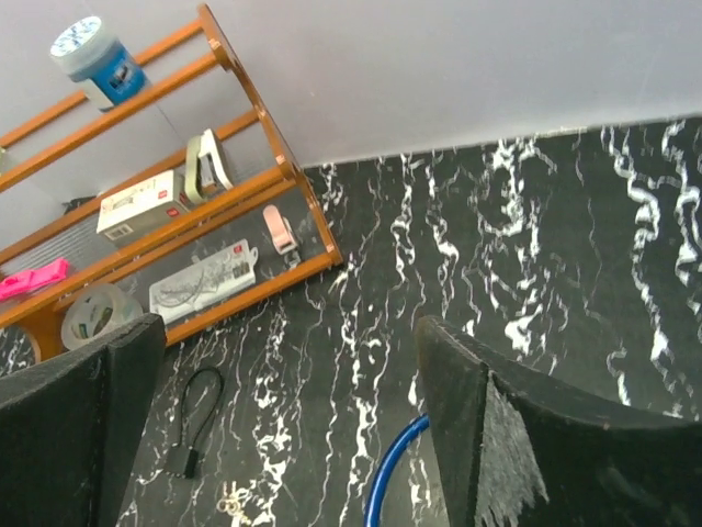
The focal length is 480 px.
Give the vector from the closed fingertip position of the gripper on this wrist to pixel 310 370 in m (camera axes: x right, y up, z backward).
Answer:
(-0.030, -0.112, -0.432)

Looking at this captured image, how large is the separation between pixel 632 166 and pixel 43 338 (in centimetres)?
85.7

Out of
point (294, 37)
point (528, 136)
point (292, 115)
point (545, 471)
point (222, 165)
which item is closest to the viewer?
point (545, 471)

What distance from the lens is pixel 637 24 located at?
544 millimetres

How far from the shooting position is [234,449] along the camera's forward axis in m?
0.554

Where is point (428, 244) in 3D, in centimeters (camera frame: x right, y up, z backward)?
(9.9, 2.5, -62.7)

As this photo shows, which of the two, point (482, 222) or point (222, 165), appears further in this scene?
point (482, 222)

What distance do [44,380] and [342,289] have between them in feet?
1.793

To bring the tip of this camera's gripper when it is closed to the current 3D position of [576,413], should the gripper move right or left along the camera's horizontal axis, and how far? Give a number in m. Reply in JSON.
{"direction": "right", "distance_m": 0.052}

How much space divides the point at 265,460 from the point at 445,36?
543 mm

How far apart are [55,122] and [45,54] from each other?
221 mm

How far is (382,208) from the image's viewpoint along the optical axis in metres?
0.682

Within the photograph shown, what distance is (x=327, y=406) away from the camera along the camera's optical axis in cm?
54.9

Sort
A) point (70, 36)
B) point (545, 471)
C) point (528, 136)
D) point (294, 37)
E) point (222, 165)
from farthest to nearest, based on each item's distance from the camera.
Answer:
point (528, 136) > point (294, 37) > point (222, 165) > point (70, 36) > point (545, 471)

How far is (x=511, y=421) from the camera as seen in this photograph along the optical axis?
0.271 ft

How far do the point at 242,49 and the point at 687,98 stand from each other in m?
0.558

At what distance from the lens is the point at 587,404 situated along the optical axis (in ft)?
0.255

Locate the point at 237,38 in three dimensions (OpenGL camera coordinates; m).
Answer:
(-0.150, 0.295, -0.615)

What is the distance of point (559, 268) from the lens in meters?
0.553

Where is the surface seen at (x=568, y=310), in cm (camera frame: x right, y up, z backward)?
(23.1, -5.0, -52.6)

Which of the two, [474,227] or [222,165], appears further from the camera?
[474,227]

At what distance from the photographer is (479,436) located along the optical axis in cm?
9.7

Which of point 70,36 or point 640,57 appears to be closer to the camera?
point 70,36

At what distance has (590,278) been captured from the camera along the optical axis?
1.764ft

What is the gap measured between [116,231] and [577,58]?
592mm

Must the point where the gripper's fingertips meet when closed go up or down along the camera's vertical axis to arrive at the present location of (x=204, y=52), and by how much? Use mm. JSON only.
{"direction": "up", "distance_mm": 269}

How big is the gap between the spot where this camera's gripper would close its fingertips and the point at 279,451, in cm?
44.0
